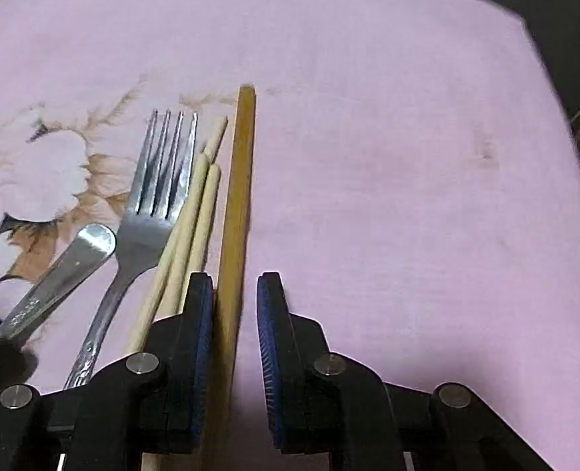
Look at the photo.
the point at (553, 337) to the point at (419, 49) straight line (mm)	172
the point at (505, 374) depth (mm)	116
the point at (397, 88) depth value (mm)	193
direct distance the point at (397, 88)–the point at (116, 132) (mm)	139
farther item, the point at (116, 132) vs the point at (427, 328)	point at (116, 132)
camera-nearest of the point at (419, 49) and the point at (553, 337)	point at (553, 337)
